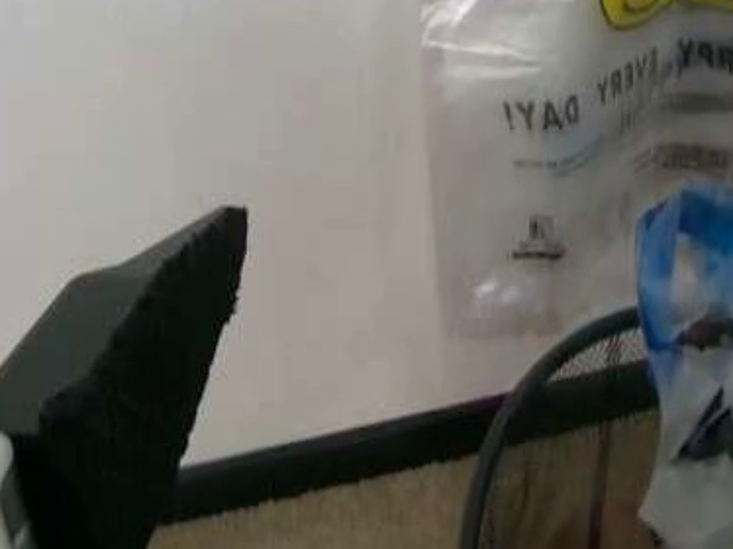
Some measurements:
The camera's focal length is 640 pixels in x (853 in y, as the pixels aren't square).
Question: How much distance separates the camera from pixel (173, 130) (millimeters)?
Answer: 442

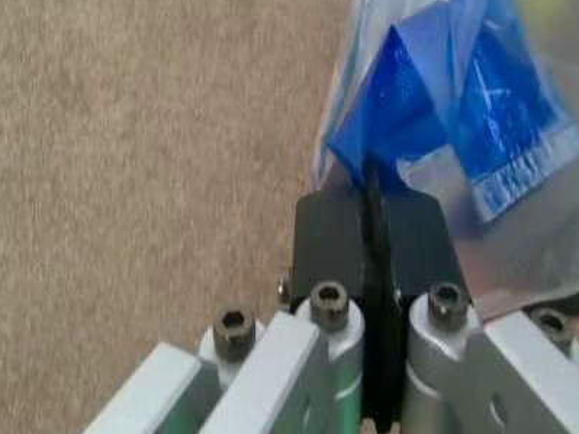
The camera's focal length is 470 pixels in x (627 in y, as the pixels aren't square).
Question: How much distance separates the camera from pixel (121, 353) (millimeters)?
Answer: 382

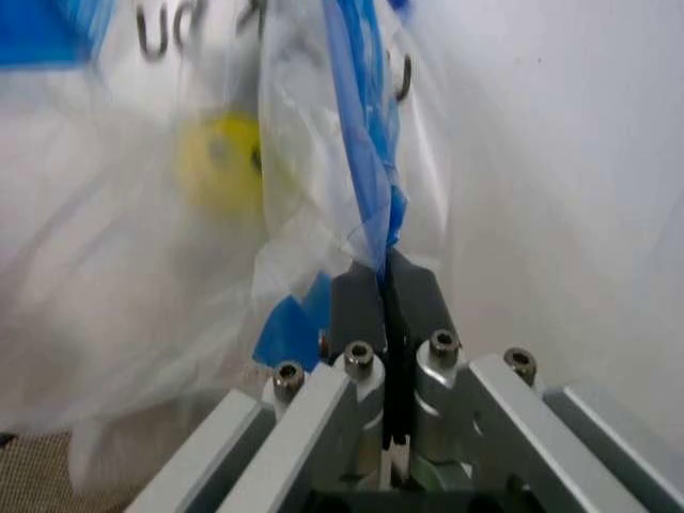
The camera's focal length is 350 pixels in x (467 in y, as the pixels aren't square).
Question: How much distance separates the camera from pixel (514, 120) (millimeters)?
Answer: 351

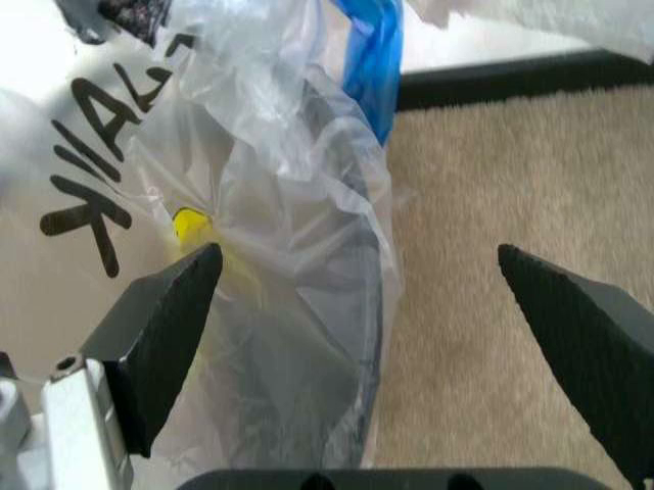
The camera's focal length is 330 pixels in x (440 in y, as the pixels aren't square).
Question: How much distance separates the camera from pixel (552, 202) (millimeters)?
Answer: 384

